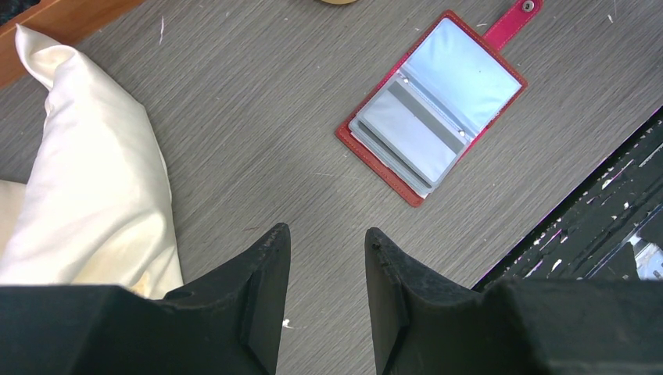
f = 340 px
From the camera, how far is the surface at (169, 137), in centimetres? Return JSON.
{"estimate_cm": 30.9}
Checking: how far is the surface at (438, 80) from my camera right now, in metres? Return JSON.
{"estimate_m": 0.305}
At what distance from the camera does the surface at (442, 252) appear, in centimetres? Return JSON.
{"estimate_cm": 31.8}
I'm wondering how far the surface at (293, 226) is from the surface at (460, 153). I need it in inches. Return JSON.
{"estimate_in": 6.5}
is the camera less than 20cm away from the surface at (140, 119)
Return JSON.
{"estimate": false}
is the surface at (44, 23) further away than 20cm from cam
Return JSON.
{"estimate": true}
